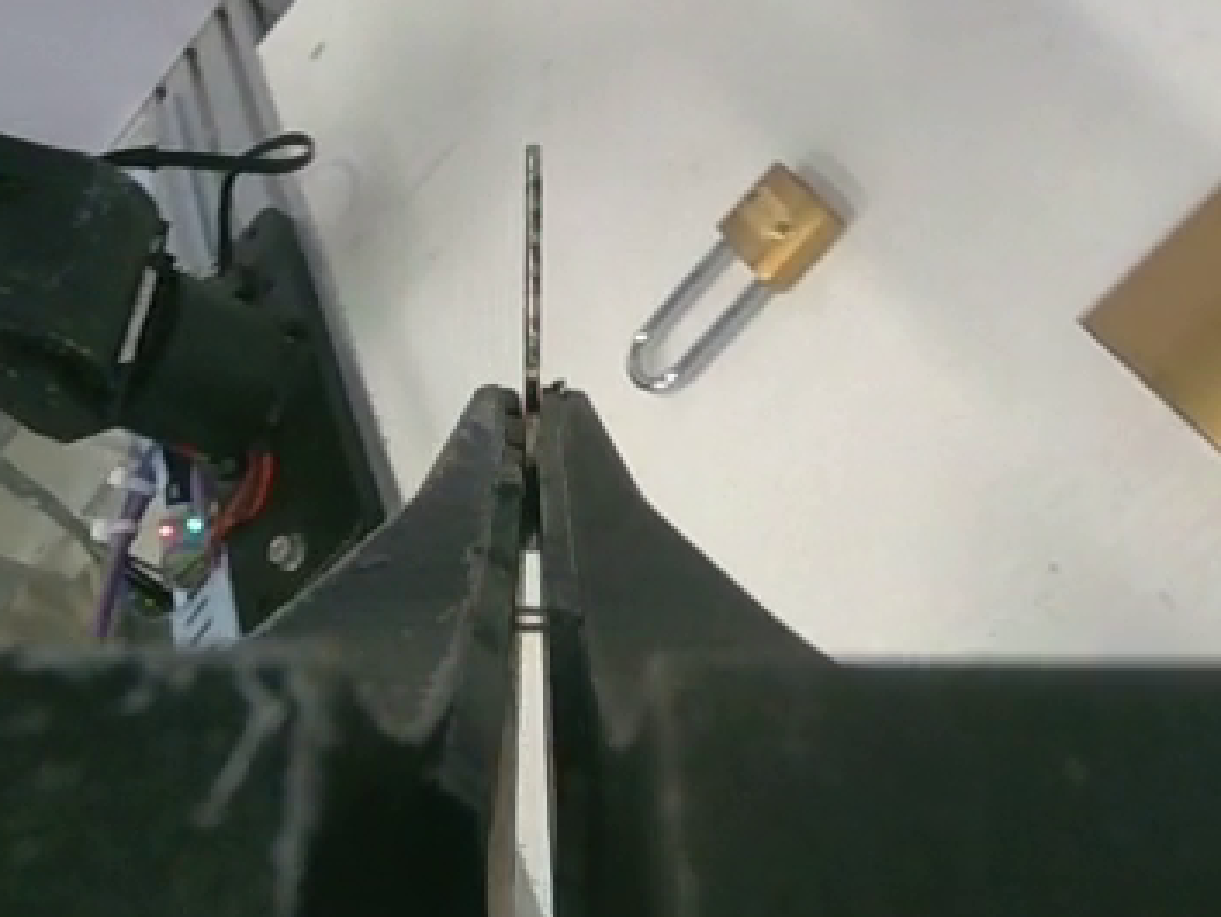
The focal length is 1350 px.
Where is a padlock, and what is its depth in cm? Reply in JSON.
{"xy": [786, 223], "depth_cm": 36.0}
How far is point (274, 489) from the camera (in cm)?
49.3
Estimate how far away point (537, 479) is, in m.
0.114
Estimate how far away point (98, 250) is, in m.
0.444
